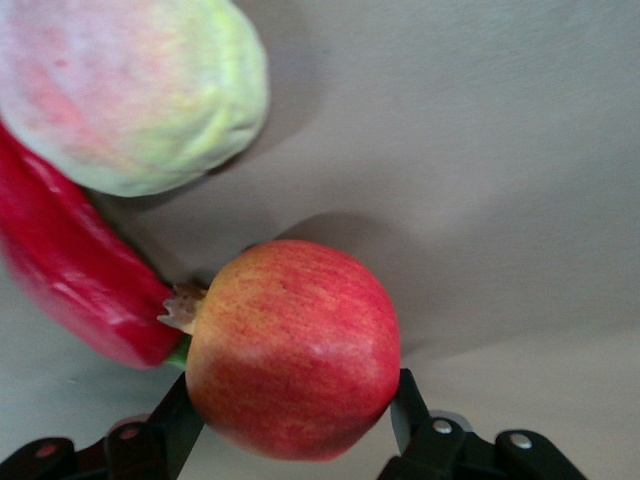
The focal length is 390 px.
Does the red-yellow apple located at (296, 345) appear closer to the camera than the red chili pepper located at (71, 270) in this picture? Return JSON.
Answer:
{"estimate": true}
Does the pinkish peach located at (131, 90) appear closer to the camera than the spot at (34, 159) in this picture? Return JSON.
Answer:
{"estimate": true}
Does the spot at (118, 393) appear closer to the camera than the spot at (330, 16) in this picture? Return JSON.
Answer:
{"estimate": false}
Does the spot at (289, 55) appear closer to the camera than the spot at (230, 401) in this picture? Return JSON.
Answer:
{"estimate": false}
Does the spot at (250, 90) appear closer to the camera than the spot at (338, 72) in this picture? Return JSON.
Answer:
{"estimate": true}
In three-dimensional space, how far apart are the red chili pepper located at (71, 270) and the red-yellow apple located at (296, 345), in cm? Return JSON.
Answer:
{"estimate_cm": 9.9}
Judging from the image, how far is the spot at (230, 401) from the pinkish peach located at (131, 90), in cm? Return JSON.
Answer:
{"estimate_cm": 8.9}
How long would a straight line from the spot at (330, 16) to the spot at (118, 393) be, in cm? Return JSON.
Answer:
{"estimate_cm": 21.3}
